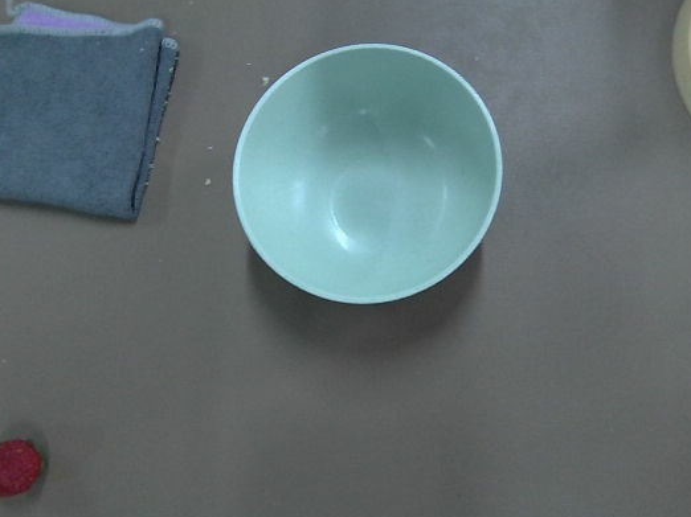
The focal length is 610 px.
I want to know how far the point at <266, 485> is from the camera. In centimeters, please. ~33.9 cm.
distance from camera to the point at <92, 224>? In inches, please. ~15.3 in.
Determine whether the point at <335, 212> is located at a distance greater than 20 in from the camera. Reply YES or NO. NO.
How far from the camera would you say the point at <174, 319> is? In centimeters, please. ~36.7 cm.
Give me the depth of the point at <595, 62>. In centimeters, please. ~35.2 cm.
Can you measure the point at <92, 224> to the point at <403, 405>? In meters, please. ~0.221 m.
